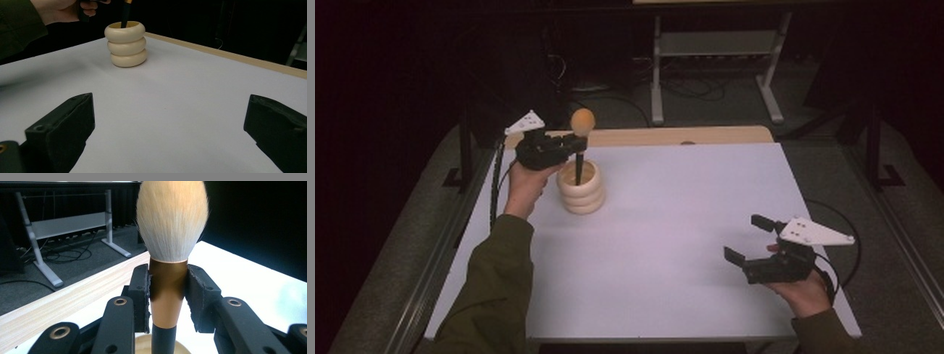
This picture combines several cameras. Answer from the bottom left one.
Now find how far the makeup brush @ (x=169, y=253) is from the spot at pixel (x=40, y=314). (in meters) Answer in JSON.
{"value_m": 0.31}

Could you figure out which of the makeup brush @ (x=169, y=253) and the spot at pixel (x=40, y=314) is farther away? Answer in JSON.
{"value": "spot at pixel (x=40, y=314)"}

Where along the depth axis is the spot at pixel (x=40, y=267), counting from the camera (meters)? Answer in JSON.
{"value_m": 1.35}

